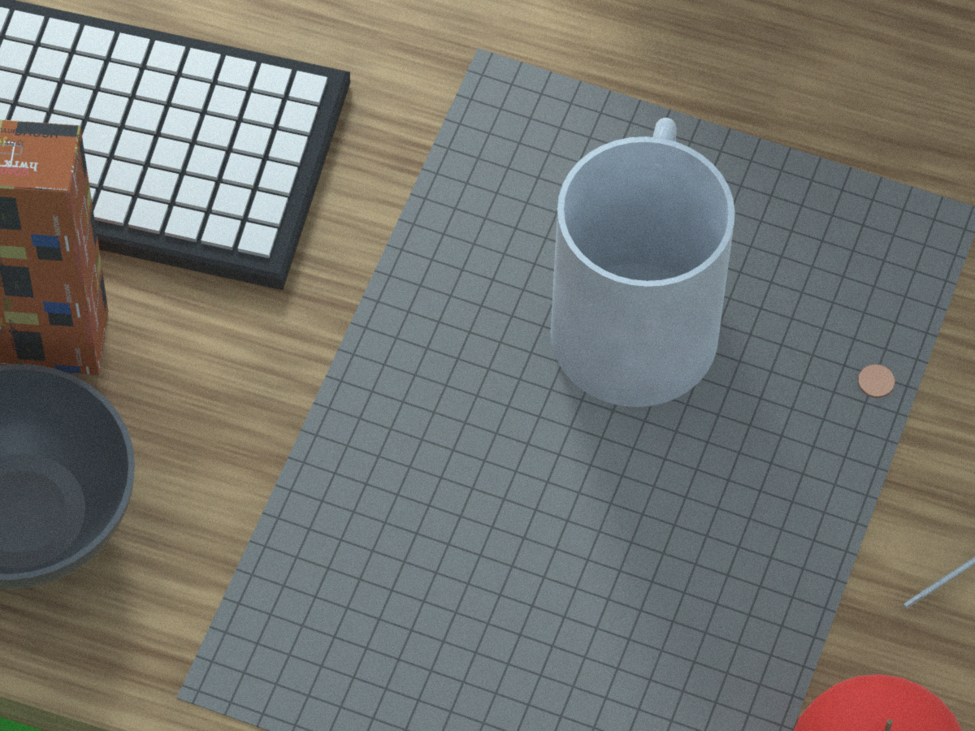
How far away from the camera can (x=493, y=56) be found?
188.7 cm

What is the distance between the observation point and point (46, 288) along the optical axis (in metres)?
1.72

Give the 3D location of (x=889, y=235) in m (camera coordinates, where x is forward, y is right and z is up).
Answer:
(1.835, 0.204, 0.066)

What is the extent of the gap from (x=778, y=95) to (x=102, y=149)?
1.150 feet

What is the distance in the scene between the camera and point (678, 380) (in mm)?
1771

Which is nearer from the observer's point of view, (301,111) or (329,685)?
(329,685)

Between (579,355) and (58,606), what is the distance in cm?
27.9

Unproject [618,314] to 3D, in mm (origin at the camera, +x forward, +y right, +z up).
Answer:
(1711, 62, 24)

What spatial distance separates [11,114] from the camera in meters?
1.85

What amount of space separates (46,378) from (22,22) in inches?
9.04

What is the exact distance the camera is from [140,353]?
5.892 ft

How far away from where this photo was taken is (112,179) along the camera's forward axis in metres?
1.83

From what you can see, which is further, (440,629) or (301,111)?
(301,111)

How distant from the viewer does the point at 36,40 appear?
1.87 meters

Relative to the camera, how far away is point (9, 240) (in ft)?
5.53

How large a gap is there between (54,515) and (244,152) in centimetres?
22.0
